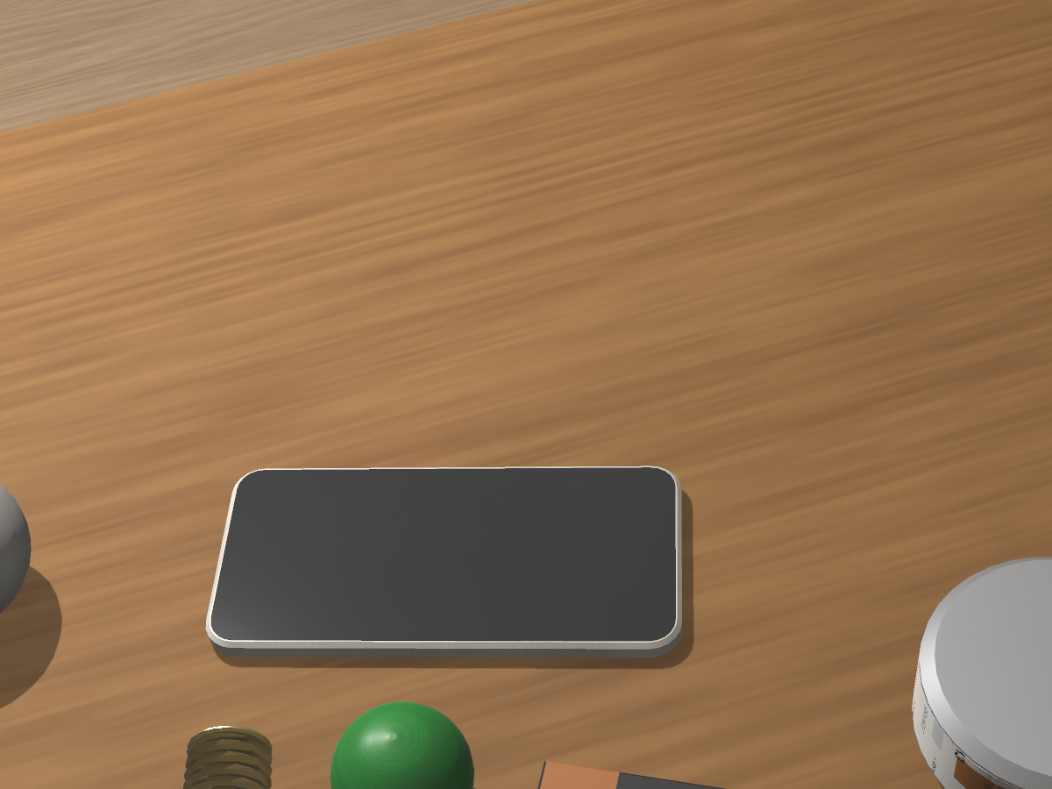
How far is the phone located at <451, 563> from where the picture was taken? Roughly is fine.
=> approximately 61 centimetres
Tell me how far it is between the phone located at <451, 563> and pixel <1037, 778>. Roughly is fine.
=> approximately 20 centimetres
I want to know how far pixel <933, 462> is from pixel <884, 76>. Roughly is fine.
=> approximately 21 centimetres
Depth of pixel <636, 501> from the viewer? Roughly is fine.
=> approximately 63 centimetres
